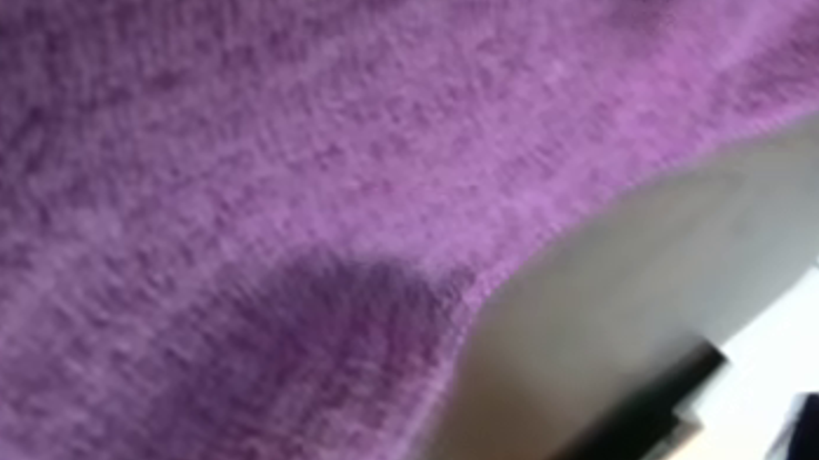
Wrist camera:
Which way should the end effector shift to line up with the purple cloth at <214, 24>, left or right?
Left.

